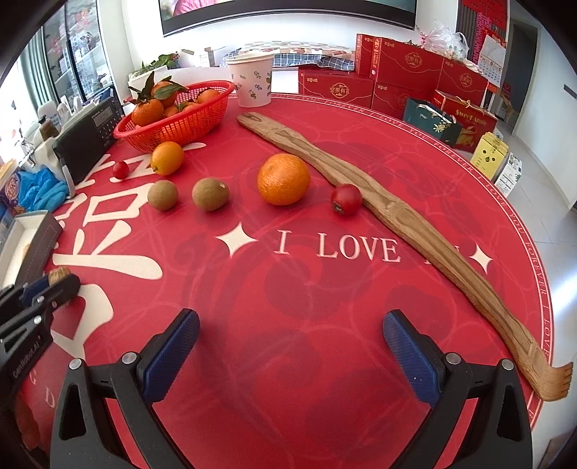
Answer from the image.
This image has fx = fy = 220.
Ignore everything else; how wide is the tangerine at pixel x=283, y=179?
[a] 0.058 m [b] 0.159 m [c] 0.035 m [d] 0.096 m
[c] 0.035 m
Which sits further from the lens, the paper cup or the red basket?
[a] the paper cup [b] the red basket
[a] the paper cup
